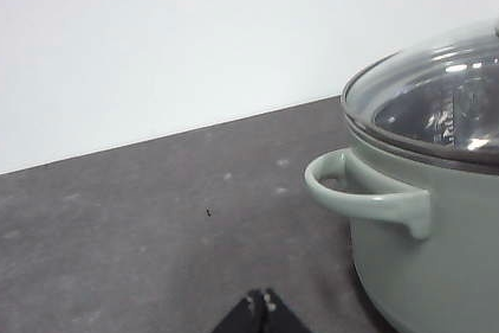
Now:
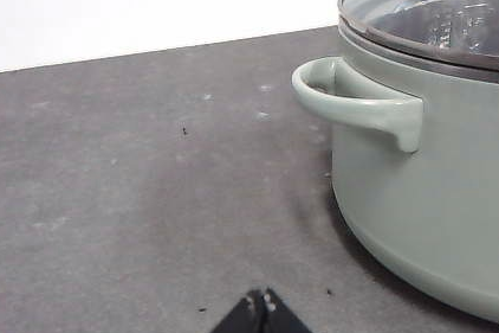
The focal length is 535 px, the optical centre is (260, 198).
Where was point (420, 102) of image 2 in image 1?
[427, 194]
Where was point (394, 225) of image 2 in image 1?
[417, 306]
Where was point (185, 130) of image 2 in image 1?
[208, 212]
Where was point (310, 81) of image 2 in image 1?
[322, 174]
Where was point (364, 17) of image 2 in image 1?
[368, 109]
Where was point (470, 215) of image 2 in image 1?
[488, 296]
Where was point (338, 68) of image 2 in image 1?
[348, 159]
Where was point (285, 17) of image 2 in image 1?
[296, 90]
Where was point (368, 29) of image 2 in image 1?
[373, 128]
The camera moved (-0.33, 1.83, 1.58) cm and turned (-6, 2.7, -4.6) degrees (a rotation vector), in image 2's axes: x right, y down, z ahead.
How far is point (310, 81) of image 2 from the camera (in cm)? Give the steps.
Same point in image 1: (322, 174)
Lens distortion: small
Corrected for the turn = (322, 174) rotated by (6, -2.7, 4.6) degrees = (301, 122)
Parallax in y = 122 - 81 = 41 px
Pixels from centre = 122 - 198 = -76 px
Depth = (focal length * move down - pixels from centre * move ahead) / parallax = (535 * 1.83 - (-76) * 1.58) / 41 = (979.05 - (-120.08)) / 41 = 1099.13 / 41 = 26.8 cm
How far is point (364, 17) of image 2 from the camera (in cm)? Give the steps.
Same point in image 1: (368, 109)
Lens distortion: small
Corrected for the turn = (368, 109) rotated by (6, -2.7, 4.6) degrees = (353, 59)
Parallax in y = 59 - 17 = 42 px
Pixels from centre = 59 - 198 = -139 px
Depth = (focal length * move down - pixels from centre * move ahead) / parallax = (535 * 1.83 - (-139) * 1.58) / 42 = (979.05 - (-219.62)) / 42 = 1198.67 / 42 = 28.5 cm
